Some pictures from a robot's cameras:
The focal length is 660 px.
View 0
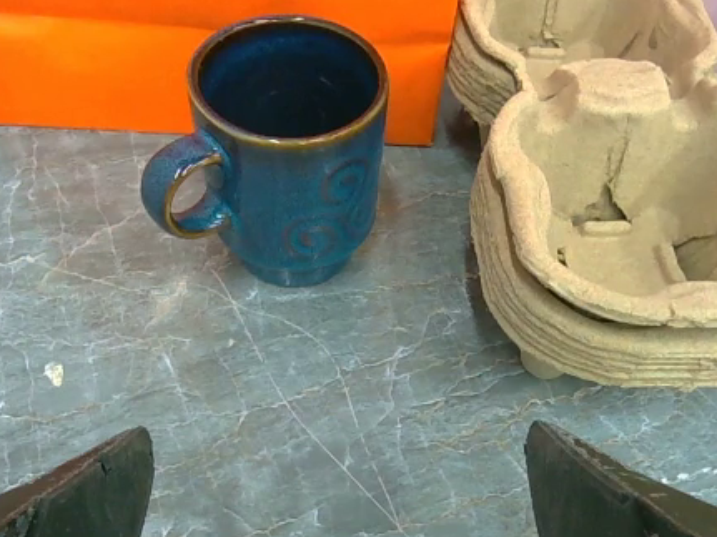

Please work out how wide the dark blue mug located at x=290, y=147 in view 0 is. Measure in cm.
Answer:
Looks like 6.8 cm.
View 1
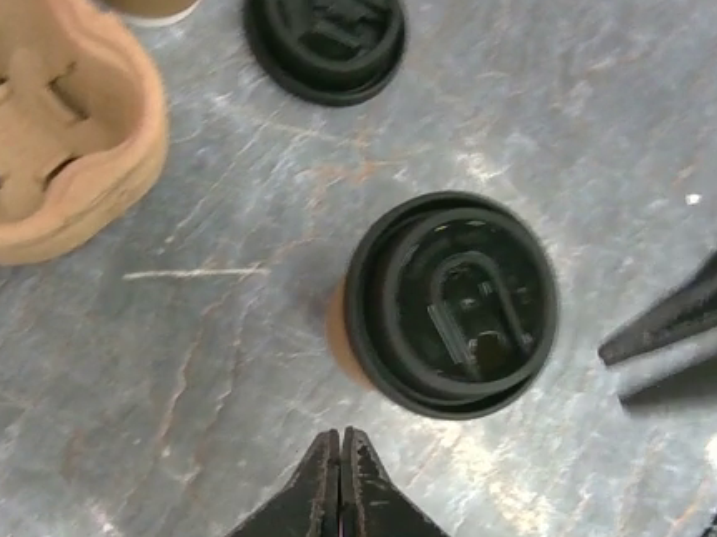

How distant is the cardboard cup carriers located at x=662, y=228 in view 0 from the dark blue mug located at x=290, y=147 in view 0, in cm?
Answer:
Straight line: 14.3 cm.
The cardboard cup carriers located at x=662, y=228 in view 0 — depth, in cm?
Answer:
Around 24.1 cm.
